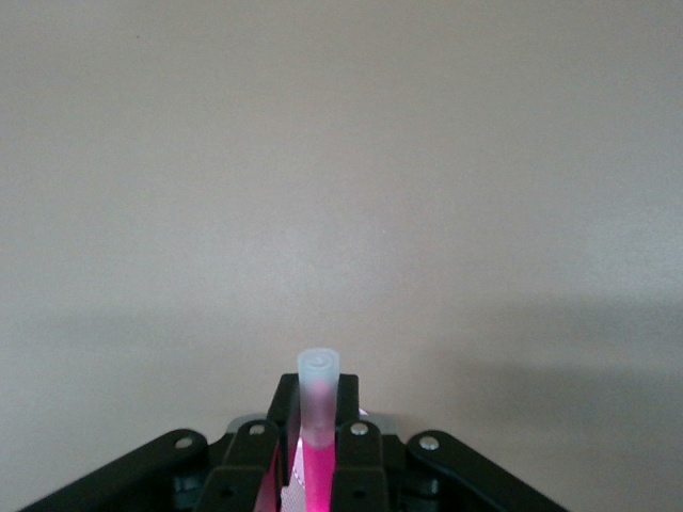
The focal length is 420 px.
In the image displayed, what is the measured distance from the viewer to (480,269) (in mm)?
322

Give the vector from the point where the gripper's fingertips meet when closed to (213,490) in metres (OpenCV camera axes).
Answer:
(-0.017, -0.014, -0.078)

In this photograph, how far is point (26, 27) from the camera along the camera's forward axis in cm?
42.7

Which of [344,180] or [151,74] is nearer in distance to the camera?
[344,180]

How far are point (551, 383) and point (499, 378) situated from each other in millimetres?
36

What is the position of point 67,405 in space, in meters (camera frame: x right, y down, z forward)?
(-0.263, 0.138, 0.389)

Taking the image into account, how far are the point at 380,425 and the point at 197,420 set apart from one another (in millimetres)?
162

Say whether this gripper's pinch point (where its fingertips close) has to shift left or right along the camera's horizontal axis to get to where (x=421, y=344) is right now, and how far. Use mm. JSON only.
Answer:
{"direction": "right", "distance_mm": 71}

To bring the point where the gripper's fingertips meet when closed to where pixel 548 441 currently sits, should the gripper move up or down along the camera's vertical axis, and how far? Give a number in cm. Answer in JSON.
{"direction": "down", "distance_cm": 7.2}

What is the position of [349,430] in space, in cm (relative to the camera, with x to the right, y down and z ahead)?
(0.1, 4.9, 11.9)

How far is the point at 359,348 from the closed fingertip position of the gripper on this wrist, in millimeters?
174

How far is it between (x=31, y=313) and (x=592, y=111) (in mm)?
532

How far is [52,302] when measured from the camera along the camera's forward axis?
40.0 centimetres

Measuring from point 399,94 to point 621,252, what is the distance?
21.0 cm

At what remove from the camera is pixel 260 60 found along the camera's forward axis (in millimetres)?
371

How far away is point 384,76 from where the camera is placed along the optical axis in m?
0.347

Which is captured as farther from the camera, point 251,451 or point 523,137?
point 523,137

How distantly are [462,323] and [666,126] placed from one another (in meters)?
0.208

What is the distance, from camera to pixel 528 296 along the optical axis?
31.3 centimetres

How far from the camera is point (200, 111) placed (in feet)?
1.249

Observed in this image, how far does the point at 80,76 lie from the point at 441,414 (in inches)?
18.29

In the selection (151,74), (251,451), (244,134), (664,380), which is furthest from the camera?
(151,74)

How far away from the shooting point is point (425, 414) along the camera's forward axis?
322mm

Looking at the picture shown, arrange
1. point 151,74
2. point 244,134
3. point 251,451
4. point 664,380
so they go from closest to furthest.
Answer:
point 251,451 < point 664,380 < point 244,134 < point 151,74

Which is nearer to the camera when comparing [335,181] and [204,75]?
[335,181]

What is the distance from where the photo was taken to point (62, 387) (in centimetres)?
39.1

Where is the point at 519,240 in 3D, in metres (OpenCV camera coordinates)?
(0.134, -0.015, 0.317)
